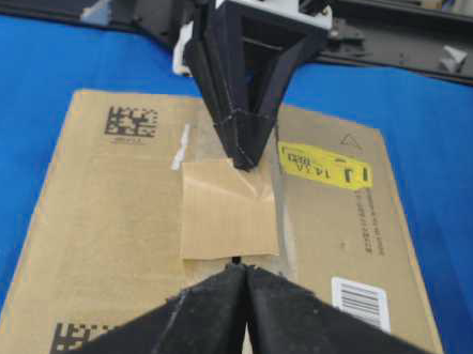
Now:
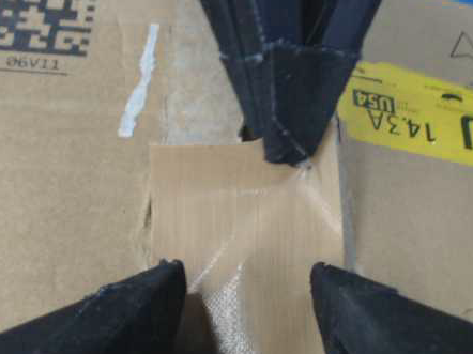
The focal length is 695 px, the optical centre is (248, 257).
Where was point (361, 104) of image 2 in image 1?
[292, 159]
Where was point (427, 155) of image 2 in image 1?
[325, 183]
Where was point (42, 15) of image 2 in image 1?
[130, 120]
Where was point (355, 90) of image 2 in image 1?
[289, 154]
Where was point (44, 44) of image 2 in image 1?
[133, 132]
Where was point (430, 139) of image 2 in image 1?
[327, 177]
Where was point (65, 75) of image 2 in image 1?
[144, 145]
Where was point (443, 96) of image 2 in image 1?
[335, 160]
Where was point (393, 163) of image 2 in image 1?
[307, 184]
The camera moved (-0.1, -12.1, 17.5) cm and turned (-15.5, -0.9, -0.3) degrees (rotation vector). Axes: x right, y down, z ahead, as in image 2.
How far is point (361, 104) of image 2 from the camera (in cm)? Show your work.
Same point in image 1: (292, 159)
Lens distortion: small
Without the rotation = (292, 159) rotated by (15.5, 0.9, 0.3) degrees = (308, -46)
Parallax in y = -46 - 104 = -150 px
Pixels from centre = -46 - 257 = -303 px
Depth = (focal length · move down - pixels from centre · move ahead) / parallax = (695 · (-12.1) - (-303) · 17.5) / (-150) = (-8409.5 - (-5302.5)) / (-150) = -3107 / (-150) = 20.7 cm
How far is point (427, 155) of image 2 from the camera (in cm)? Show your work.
Same point in image 1: (325, 183)
Lens distortion: small
Without the rotation = (325, 183) rotated by (15.5, 0.9, 0.3) degrees = (343, -18)
Parallax in y = -18 - 155 = -173 px
Pixels from centre = -18 - 257 = -275 px
Depth = (focal length · move down - pixels from centre · move ahead) / parallax = (695 · (-12.1) - (-275) · 17.5) / (-173) = (-8409.5 - (-4812.5)) / (-173) = -3597 / (-173) = 20.8 cm
